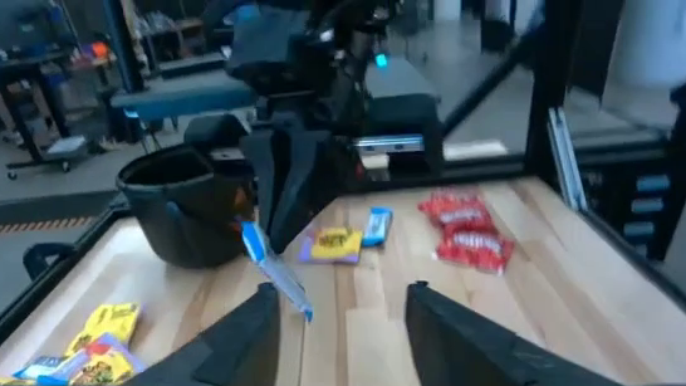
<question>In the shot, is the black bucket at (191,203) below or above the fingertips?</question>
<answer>above</answer>
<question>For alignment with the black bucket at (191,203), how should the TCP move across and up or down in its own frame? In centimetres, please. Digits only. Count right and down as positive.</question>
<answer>[-14.8, 7.8]</answer>
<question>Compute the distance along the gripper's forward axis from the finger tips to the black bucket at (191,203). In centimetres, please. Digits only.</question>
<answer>36.5</answer>
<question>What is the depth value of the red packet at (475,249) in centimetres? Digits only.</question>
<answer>49.5</answer>
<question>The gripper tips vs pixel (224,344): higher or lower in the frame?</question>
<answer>higher</answer>
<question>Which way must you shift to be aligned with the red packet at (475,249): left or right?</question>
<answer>right</answer>
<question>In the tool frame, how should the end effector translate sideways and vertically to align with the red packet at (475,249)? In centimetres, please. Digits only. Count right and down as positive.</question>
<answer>[19.3, 13.6]</answer>
